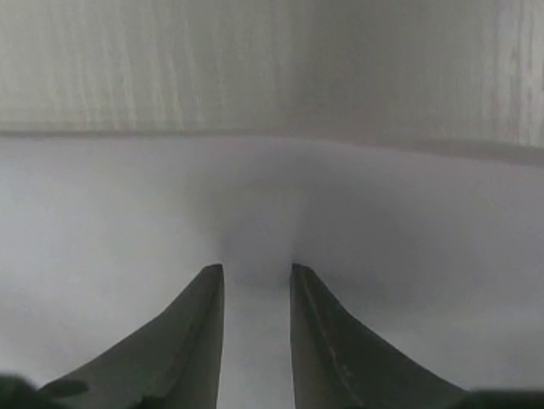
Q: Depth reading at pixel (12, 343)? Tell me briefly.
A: Maybe 188 millimetres.
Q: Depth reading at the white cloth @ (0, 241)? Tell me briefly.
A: Maybe 176 millimetres.
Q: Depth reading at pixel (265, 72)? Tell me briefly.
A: Maybe 139 millimetres.
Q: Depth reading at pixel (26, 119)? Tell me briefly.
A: Maybe 160 millimetres.
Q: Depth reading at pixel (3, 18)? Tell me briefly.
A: Maybe 151 millimetres.
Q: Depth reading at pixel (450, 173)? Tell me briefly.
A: Maybe 137 millimetres.
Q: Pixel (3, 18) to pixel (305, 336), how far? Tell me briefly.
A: ~112 millimetres
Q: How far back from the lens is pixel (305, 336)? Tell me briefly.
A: Roughly 115 millimetres from the viewpoint.
